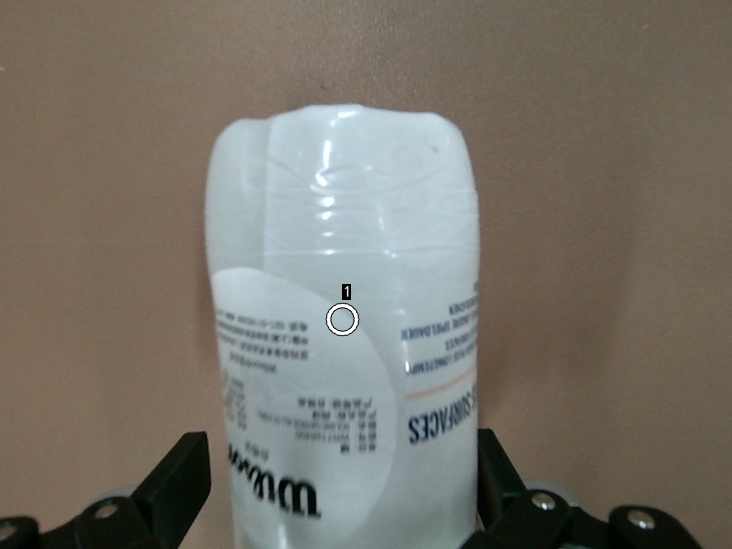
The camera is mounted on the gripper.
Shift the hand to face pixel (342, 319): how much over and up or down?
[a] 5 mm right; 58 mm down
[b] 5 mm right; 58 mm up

b

